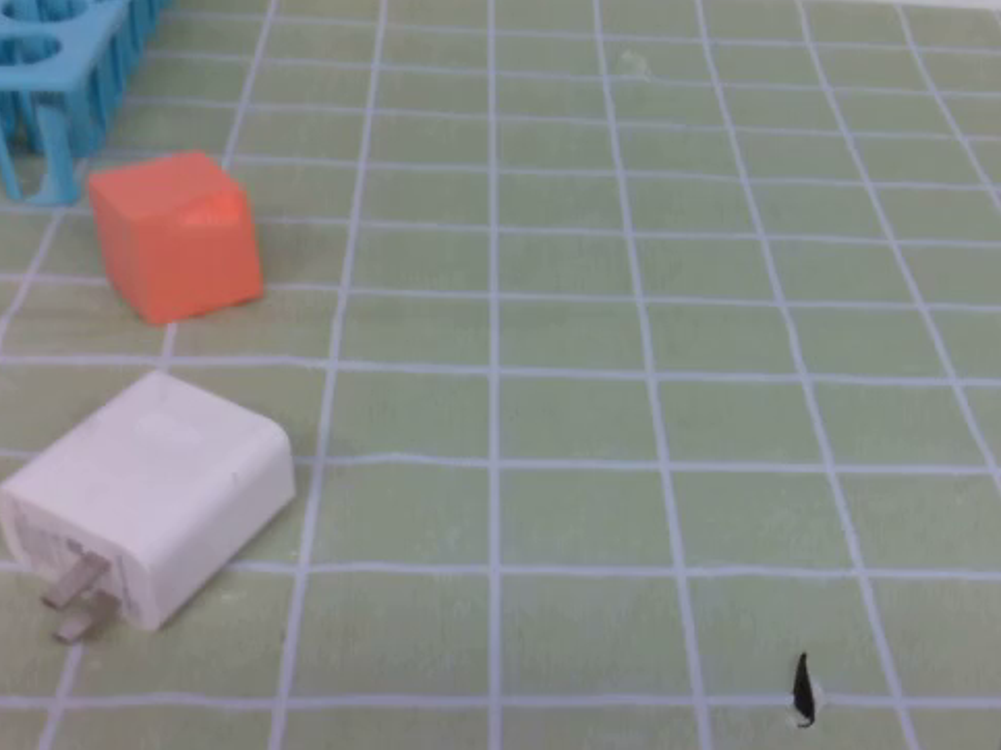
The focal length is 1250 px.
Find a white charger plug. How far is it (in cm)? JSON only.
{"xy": [144, 498], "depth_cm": 29.5}
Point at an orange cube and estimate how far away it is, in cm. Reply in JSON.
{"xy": [179, 235], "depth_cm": 37.0}
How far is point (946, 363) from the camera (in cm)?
41.1
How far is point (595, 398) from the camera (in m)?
0.381
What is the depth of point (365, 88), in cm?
51.0
